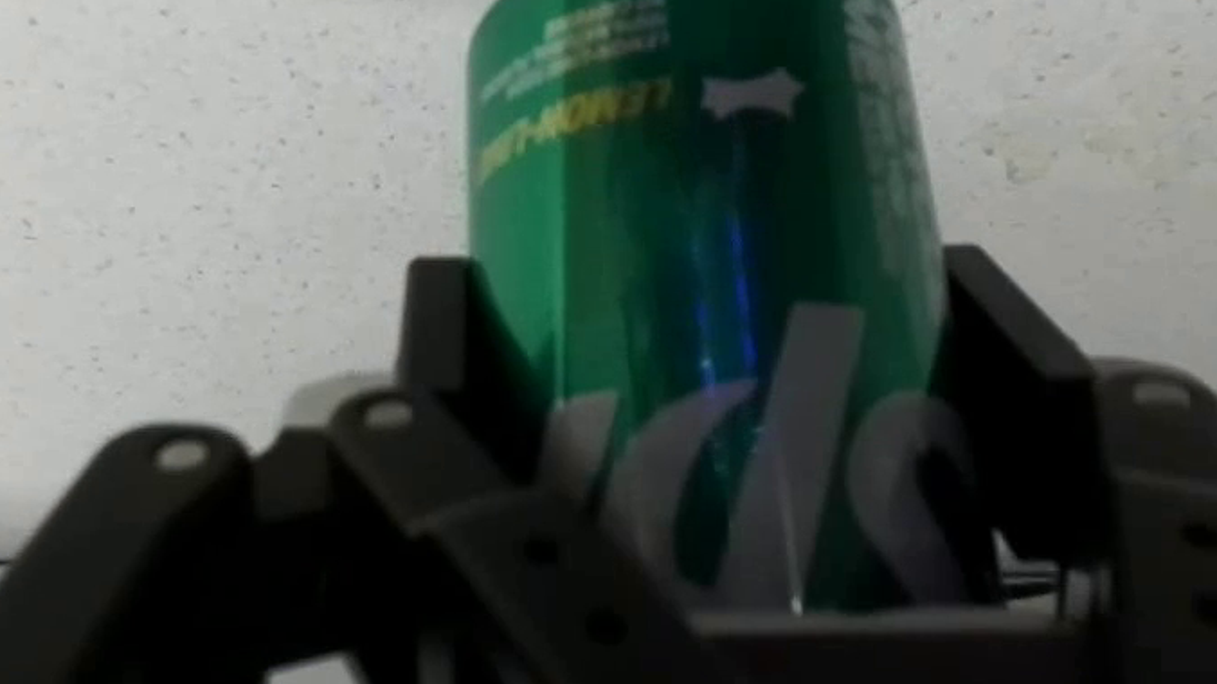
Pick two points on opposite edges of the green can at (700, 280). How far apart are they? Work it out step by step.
Physical size ≈ 5.0 cm
Opposite edges: (496, 314), (939, 241)
Apparent size = sqrt((939 - 496)^2 + (314 - 241)^2) = 449 px
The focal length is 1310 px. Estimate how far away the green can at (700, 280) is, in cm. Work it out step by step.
Distance = focal length * physical size / apparent size = 1310 * 5.0 / 449 = 14.6 cm
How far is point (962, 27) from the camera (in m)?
0.374
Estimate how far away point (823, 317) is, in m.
0.133
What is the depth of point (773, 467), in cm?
12.5
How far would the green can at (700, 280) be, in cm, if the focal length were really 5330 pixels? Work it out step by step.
Distance = focal length * physical size / apparent size = 5330 * 5.0 / 449 = 59.4 cm
